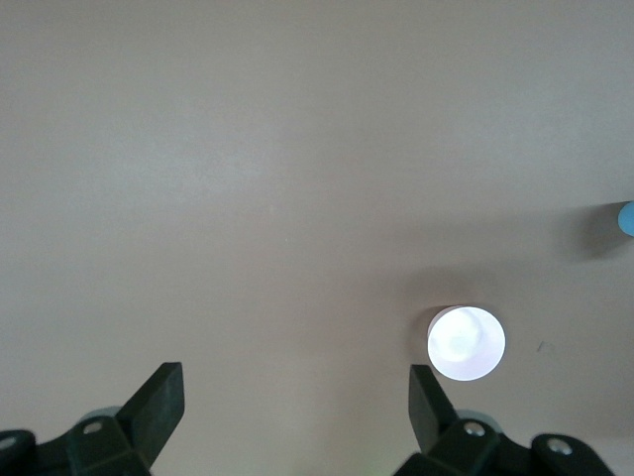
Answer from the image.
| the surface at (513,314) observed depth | 62.4 centimetres |
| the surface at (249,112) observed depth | 58.5 centimetres |
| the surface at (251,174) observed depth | 59.7 centimetres |
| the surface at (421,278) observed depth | 61.7 centimetres |
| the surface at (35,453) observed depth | 10.0 centimetres |
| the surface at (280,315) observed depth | 62.8 centimetres |
